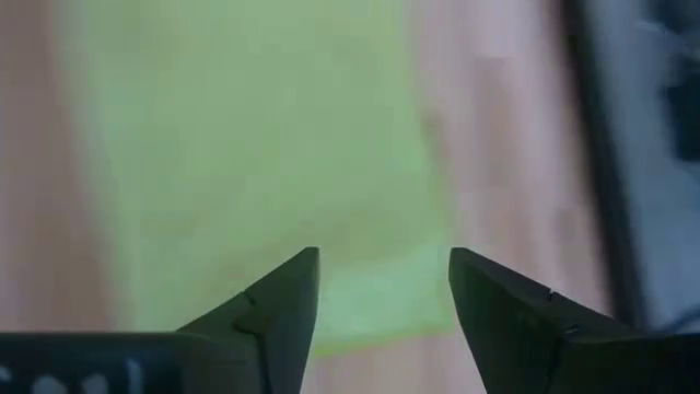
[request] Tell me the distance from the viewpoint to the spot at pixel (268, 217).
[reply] Roughly 172 mm from the viewpoint.
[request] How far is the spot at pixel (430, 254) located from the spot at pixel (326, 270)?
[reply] My estimate is 66 mm.
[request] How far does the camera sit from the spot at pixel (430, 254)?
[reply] Somewhere near 210 mm.
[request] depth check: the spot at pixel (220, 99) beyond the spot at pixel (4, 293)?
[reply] yes
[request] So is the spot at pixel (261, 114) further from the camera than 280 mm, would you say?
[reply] no
